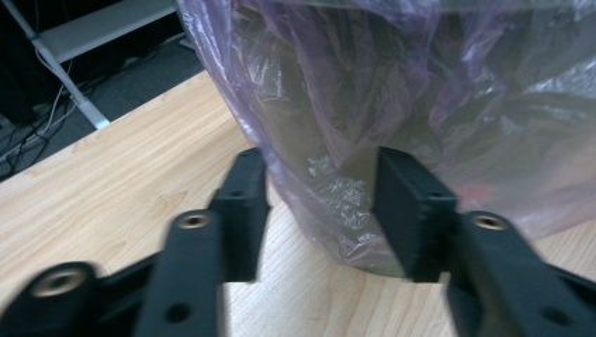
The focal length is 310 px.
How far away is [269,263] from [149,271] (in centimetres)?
17.7

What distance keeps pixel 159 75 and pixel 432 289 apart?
193.2 centimetres

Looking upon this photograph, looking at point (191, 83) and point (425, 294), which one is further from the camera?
point (191, 83)

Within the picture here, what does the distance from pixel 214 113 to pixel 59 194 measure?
0.183 meters

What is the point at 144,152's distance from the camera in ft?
1.116

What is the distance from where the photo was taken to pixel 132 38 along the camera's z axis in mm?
1878

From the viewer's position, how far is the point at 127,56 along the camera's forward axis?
6.213 feet

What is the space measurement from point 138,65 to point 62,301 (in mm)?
2188

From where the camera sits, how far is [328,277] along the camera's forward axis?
219 millimetres

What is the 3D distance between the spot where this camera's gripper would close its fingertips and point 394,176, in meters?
0.031

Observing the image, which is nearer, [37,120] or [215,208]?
[215,208]

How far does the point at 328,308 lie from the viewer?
0.673 ft

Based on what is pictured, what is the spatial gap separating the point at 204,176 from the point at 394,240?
24.8cm

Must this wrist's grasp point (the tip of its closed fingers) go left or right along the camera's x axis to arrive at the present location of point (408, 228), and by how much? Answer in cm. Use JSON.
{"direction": "right", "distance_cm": 1.9}

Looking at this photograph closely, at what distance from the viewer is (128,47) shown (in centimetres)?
187.9

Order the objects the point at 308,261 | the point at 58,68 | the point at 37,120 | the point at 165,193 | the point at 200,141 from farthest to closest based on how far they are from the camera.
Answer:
the point at 37,120 > the point at 58,68 > the point at 200,141 > the point at 165,193 > the point at 308,261

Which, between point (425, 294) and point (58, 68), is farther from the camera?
point (58, 68)

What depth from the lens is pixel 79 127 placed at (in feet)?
5.027

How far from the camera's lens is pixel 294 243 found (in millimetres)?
240

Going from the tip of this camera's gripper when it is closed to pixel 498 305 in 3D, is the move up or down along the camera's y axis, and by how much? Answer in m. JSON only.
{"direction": "down", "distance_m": 0.021}

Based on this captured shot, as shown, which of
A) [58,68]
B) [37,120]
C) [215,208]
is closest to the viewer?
[215,208]

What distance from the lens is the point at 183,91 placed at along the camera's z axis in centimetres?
42.0

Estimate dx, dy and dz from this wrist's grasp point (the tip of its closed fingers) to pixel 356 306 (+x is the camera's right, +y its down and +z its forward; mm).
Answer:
(29, 91, 92)

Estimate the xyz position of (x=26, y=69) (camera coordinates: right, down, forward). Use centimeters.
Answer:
(-137.0, -50.1, 152.6)

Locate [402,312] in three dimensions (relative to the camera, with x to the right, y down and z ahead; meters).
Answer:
(0.068, 0.094, 0.198)

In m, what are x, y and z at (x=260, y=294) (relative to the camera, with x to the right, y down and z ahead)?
(-0.027, 0.090, 0.217)

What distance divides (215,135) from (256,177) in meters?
0.274
